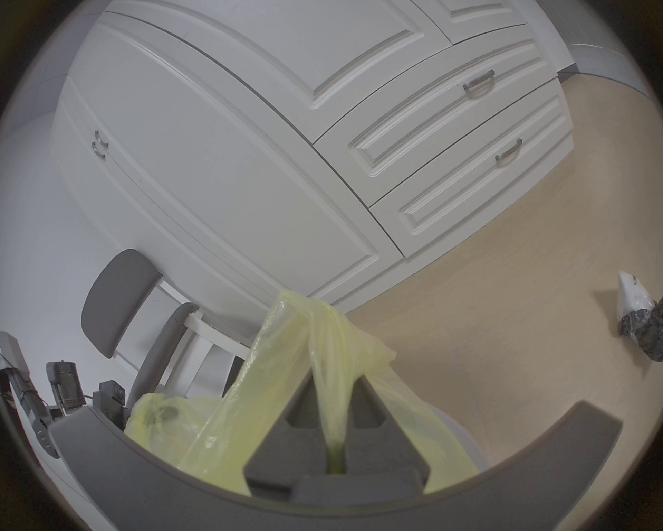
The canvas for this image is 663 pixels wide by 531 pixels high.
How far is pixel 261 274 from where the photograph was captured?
512mm

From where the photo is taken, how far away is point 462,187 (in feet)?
1.143

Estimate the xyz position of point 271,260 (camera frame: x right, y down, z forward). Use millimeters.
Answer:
(-167, -18, 484)

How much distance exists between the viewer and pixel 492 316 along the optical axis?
0.284 metres

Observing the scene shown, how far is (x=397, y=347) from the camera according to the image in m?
0.410

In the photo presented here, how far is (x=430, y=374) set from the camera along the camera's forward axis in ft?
1.014

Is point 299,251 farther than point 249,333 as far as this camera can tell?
No

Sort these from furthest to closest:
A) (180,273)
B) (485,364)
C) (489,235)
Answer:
(180,273) → (489,235) → (485,364)

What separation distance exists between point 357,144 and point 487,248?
41.3cm

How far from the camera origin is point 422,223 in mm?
412

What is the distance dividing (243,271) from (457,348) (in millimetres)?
584

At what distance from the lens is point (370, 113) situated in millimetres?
273

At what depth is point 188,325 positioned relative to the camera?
0.881 ft

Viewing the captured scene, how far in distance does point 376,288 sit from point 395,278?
67 millimetres

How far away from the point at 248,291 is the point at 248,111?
50.1 cm

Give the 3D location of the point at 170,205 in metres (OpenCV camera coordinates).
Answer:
(-0.444, -0.168, 0.372)

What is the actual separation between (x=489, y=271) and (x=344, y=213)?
37.9 centimetres

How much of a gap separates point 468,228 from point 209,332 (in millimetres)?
677

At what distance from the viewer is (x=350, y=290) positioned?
55.0 centimetres

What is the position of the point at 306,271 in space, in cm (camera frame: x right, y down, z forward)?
(-7.0, 1.4, 50.7)

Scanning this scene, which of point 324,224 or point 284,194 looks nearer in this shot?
point 284,194

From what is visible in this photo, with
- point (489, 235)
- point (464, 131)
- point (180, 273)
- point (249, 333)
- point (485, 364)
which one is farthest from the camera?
point (249, 333)

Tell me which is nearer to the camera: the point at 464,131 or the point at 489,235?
the point at 464,131
